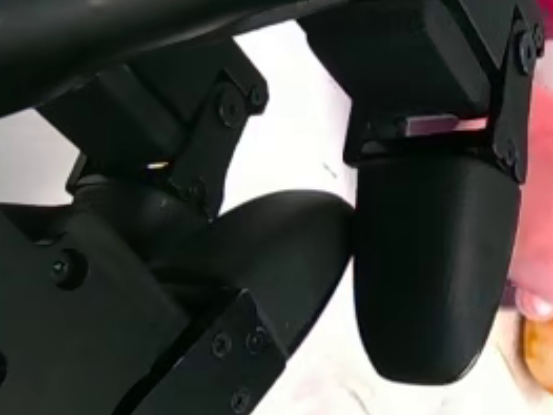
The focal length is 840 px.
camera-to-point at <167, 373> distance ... 9.9 cm
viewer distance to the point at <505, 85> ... 12.8 cm
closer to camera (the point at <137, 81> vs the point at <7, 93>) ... The point at <7, 93>
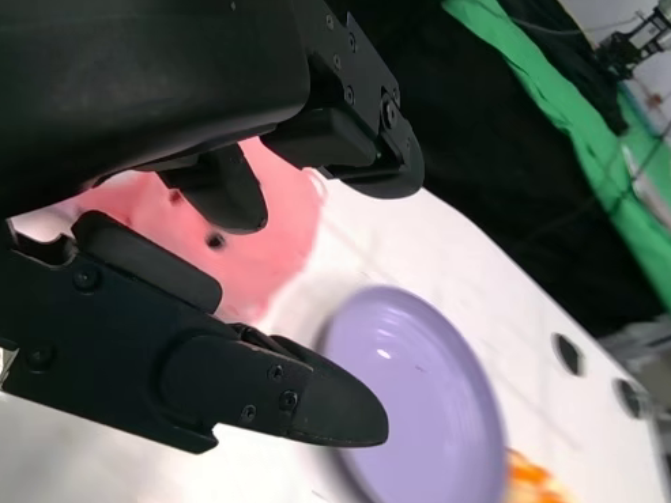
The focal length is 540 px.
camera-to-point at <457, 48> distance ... 84.5 cm
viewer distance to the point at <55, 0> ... 6.1 cm
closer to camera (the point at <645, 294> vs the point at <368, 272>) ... The point at <368, 272>
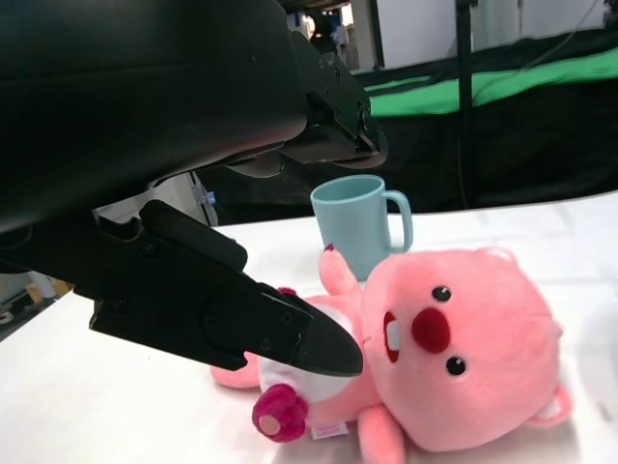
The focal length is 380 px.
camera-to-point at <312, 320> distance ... 11.1 cm
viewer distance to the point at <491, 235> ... 44.0 cm
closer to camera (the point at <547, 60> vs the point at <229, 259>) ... The point at <229, 259>
